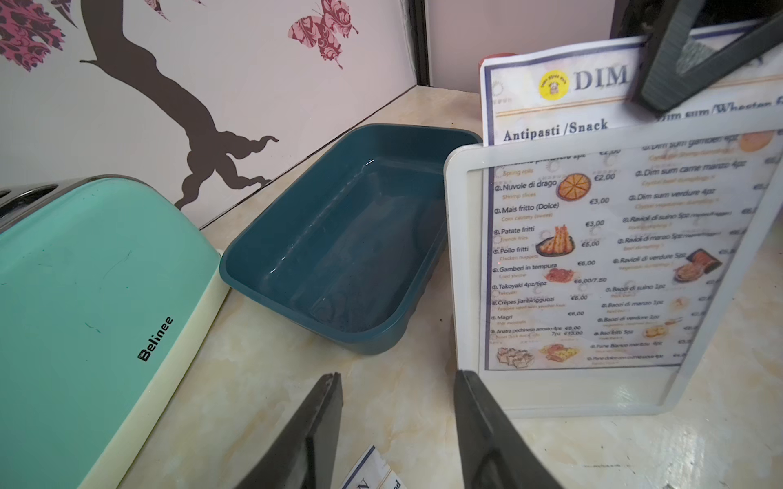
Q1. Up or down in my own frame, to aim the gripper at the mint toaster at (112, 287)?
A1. down

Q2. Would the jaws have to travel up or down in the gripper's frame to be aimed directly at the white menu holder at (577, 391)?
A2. down

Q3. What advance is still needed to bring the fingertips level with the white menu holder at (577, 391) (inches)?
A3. 2.9

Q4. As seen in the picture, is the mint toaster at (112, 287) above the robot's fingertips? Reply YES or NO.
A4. YES.

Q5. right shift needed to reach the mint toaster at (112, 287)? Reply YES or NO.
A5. NO.

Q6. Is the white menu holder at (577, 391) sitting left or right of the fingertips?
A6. right

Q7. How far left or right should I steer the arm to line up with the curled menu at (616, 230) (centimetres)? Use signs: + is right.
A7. 11.8

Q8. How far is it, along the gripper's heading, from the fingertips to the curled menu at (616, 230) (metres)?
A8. 0.069

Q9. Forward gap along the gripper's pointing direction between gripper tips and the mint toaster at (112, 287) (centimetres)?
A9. 14.1

